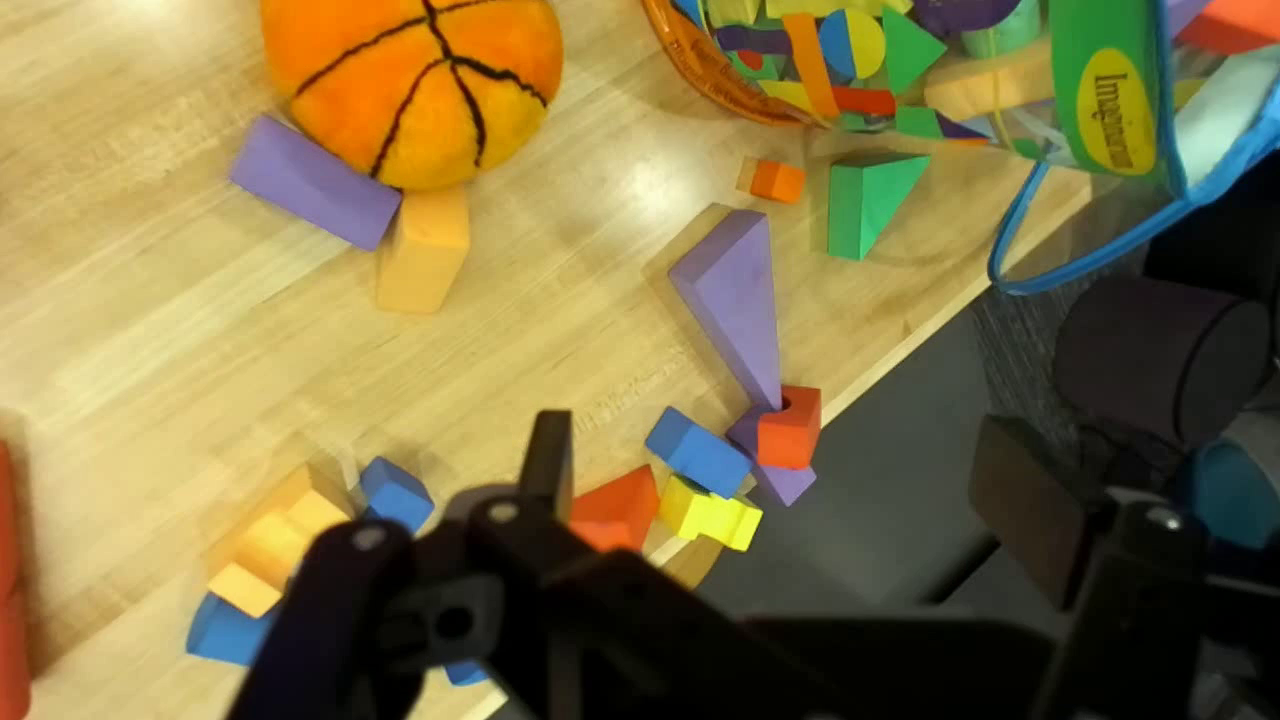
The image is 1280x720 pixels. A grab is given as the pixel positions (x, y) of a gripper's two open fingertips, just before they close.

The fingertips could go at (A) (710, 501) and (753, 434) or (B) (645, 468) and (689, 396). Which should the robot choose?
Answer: B

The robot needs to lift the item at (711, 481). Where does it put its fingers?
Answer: [[680, 479], [717, 425]]

